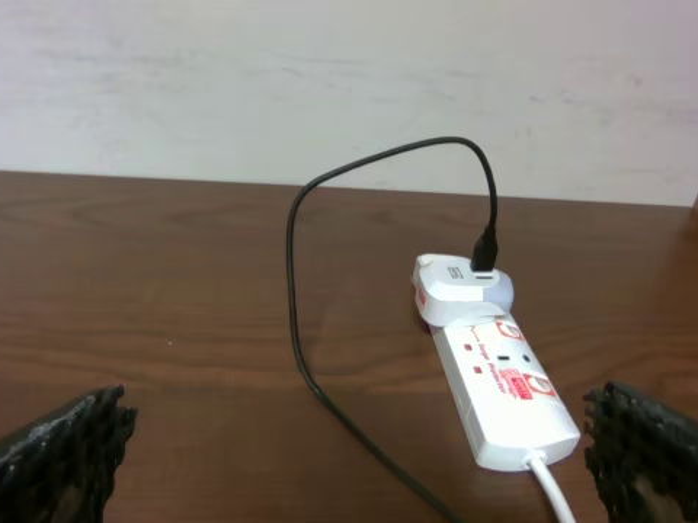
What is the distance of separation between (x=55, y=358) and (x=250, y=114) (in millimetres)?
349

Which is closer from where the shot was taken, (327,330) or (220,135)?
(327,330)

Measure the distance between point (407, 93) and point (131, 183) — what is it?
1.192 feet

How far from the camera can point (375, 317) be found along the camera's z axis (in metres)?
0.392

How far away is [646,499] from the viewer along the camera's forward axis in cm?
7.4

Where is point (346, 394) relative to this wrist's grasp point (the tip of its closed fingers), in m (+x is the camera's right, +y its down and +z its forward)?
(-0.001, 0.055, 0.224)

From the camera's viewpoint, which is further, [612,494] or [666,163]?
[666,163]

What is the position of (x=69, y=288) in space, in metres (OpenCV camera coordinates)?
(-0.241, 0.023, 0.403)

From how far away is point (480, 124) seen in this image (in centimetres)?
58.9

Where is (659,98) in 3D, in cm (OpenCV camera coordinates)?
(39.0, -20.6, 58.7)

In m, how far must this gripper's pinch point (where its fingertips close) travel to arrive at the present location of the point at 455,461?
0.212

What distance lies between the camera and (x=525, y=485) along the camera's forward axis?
0.876 feet

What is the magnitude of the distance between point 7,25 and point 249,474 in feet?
1.760

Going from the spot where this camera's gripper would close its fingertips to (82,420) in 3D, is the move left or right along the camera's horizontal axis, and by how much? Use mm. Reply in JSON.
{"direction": "left", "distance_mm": 47}

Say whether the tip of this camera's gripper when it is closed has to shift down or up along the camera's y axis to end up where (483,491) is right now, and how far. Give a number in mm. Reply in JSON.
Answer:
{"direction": "down", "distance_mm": 95}

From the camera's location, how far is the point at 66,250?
17.93 inches

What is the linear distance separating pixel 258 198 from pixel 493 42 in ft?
1.090

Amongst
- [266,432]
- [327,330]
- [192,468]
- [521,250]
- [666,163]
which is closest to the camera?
[192,468]

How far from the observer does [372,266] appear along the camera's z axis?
0.460 meters

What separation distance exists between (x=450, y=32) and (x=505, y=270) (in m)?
0.279

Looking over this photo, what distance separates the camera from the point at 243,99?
554mm

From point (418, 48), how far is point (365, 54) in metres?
0.061

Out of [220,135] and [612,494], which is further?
[220,135]

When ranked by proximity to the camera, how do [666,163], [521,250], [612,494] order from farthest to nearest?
[666,163], [521,250], [612,494]

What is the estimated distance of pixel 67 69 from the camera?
1.714 ft

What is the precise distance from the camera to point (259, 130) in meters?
0.574

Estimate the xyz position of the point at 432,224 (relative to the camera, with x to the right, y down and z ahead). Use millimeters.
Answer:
(97, -43, 547)
